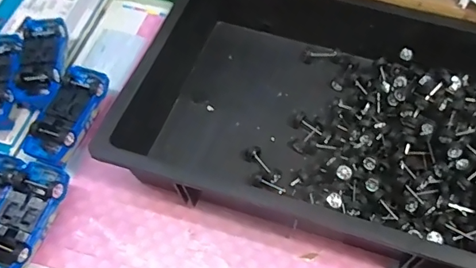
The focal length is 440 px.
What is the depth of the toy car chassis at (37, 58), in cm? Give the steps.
Endpoints: (45, 19), (36, 110)
Actual size ≈ 12.0 cm
Size in pixels = √((45 − 36)² + (110 − 19)²) = 91 px
Depth = focal length × actual size / size in pixels = 440 × 12.0 / 91 = 58.0 cm
